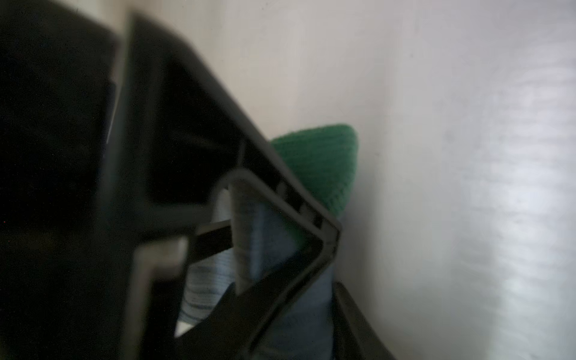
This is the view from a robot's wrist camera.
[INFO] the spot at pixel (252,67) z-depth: 12 centimeters
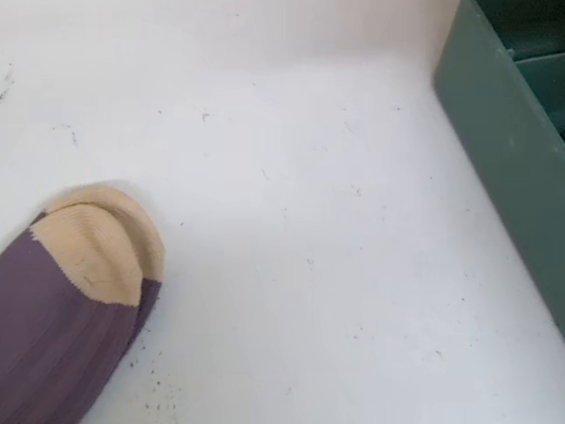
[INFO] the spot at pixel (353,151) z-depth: 37 centimeters
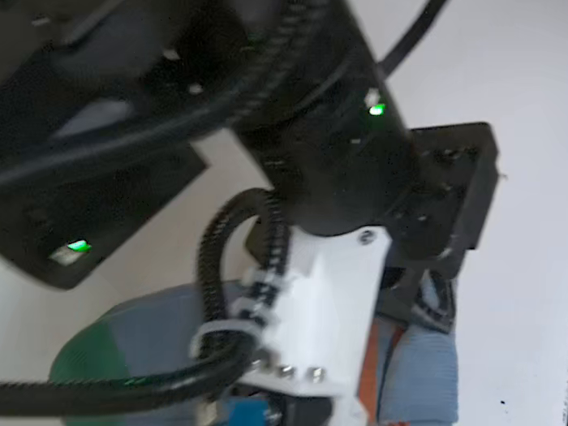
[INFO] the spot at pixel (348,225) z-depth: 20 centimeters
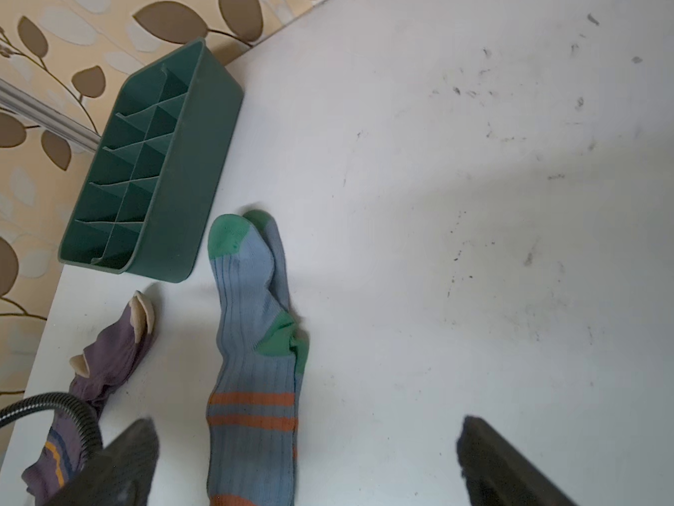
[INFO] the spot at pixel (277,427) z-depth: 29 centimeters
